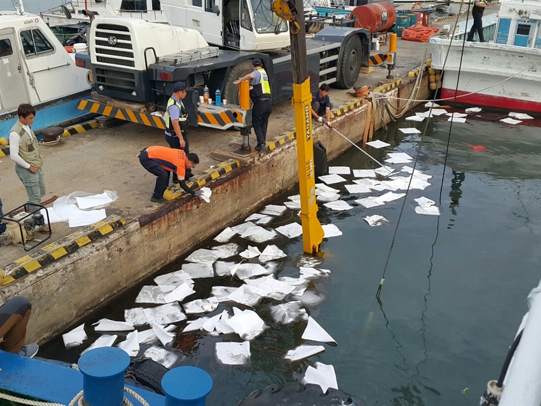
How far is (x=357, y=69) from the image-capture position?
1349 cm

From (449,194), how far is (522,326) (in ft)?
25.6

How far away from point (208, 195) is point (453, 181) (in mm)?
5169

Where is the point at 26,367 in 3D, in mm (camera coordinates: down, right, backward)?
(1158, -1714, -3611)

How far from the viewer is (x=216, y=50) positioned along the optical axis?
9.25 m

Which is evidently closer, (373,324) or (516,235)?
(373,324)

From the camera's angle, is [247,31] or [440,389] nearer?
[440,389]

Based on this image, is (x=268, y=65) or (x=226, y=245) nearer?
(x=226, y=245)

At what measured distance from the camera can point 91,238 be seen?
599 cm

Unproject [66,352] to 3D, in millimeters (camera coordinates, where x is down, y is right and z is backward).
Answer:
(1594, -2176, -5484)

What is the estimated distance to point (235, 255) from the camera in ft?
24.2

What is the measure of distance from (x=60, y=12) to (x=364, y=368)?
1835cm

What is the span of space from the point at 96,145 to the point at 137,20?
2243mm

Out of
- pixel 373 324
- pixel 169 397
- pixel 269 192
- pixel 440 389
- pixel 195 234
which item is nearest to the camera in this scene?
pixel 169 397

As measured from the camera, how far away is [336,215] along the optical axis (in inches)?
341

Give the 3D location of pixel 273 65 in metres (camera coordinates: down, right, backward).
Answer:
(-2.68, 0.05, -9.86)

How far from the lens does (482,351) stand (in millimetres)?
5543

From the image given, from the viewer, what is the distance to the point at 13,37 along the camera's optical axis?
8.83m

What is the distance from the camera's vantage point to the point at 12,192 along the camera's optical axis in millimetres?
7240

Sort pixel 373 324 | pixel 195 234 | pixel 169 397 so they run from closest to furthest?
pixel 169 397 < pixel 373 324 < pixel 195 234

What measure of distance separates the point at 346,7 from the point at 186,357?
67.5 ft

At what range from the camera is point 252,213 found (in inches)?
345

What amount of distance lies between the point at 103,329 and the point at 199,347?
114 centimetres
